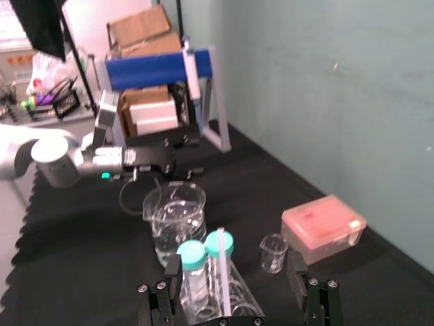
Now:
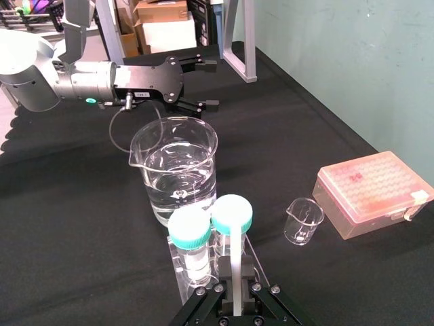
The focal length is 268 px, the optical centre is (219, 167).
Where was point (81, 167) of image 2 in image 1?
[94, 230]
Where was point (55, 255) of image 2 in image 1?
[80, 301]
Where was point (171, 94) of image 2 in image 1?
[167, 166]
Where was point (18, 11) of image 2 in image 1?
[25, 107]
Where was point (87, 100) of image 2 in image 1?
[102, 175]
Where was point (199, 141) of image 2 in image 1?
[191, 199]
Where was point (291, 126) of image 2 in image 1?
[261, 184]
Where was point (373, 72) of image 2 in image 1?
[323, 136]
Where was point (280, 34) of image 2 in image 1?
[248, 110]
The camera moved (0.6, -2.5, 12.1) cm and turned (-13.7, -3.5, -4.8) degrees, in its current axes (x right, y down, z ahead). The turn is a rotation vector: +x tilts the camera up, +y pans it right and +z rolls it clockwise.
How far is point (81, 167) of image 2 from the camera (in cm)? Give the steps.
In image 1: (94, 230)
Lens distortion: small
Without the rotation = (94, 230) rotated by (13.7, 3.5, 4.8) degrees = (114, 155)
Parallax in x = 114 − 81 = 33 px
Pixels from centre = 114 − 219 = -105 px
Depth = (focal length × move right − pixels from centre × move ahead) / parallax = (268 × 0.6 − (-105) × 12.1) / 33 = (160.8 − (-1270.5)) / 33 = 1431.3 / 33 = 43.4 cm
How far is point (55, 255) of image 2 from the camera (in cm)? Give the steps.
In image 1: (80, 301)
Lens distortion: small
Without the rotation = (80, 301) rotated by (13.7, 3.5, 4.8) degrees = (103, 216)
Parallax in x = 103 − 55 = 48 px
Pixels from centre = 103 − 219 = -116 px
Depth = (focal length × move right − pixels from centre × move ahead) / parallax = (268 × 0.6 − (-116) × 12.1) / 48 = (160.8 − (-1403.6)) / 48 = 1564.4 / 48 = 32.6 cm
